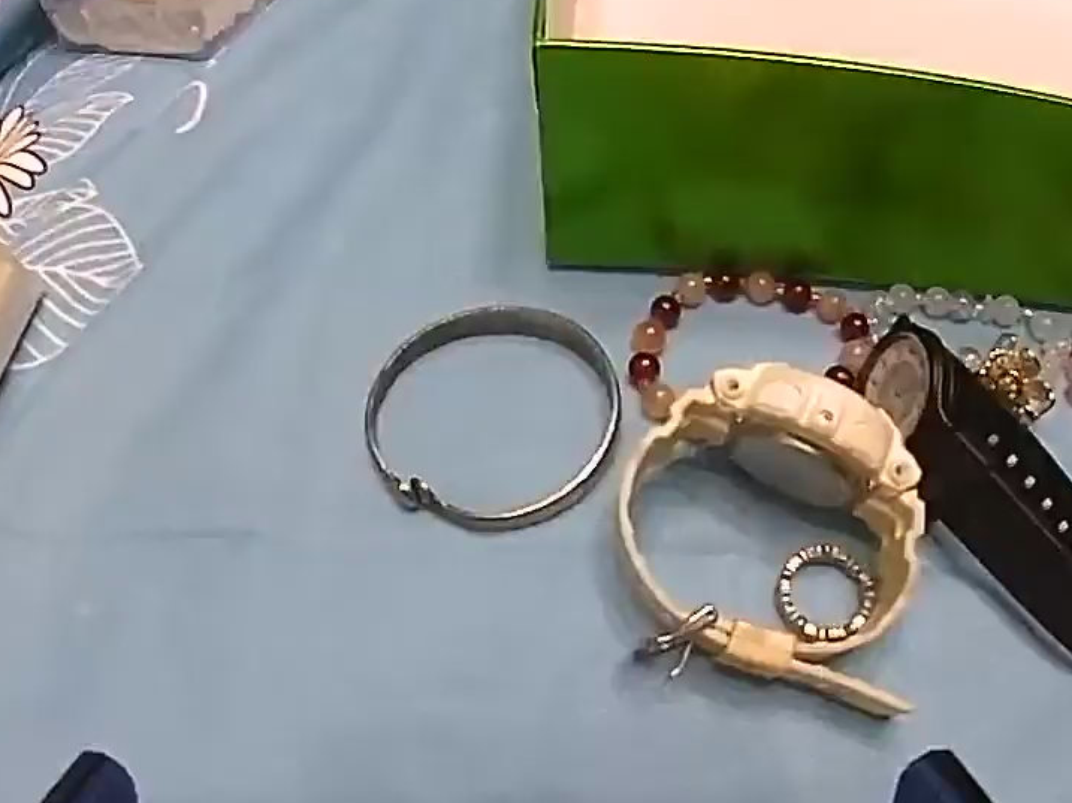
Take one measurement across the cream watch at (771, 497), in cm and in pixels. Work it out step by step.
True size ≈ 6.2 cm
Opposite edges: (755, 676), (784, 365)
Apparent size = sqrt((784 - 755)^2 + (676 - 365)^2) = 312 px
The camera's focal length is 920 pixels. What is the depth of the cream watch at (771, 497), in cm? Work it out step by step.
Depth = focal length * true size / apparent size = 920 * 6.2 / 312 = 18.3 cm
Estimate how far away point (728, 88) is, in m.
0.183
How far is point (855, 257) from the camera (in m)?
0.225
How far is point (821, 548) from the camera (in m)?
0.198
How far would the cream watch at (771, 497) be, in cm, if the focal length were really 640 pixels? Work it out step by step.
Depth = focal length * true size / apparent size = 640 * 6.2 / 312 = 12.7 cm
